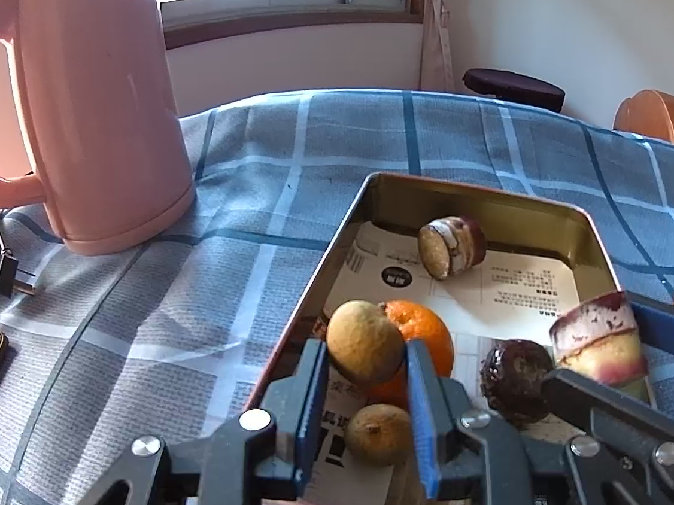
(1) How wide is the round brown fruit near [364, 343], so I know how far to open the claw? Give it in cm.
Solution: Close to 2.8 cm.
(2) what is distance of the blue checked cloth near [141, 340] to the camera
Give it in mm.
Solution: About 171 mm from the camera.
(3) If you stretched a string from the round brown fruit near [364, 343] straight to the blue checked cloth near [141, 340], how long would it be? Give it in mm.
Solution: Estimated: 138 mm.
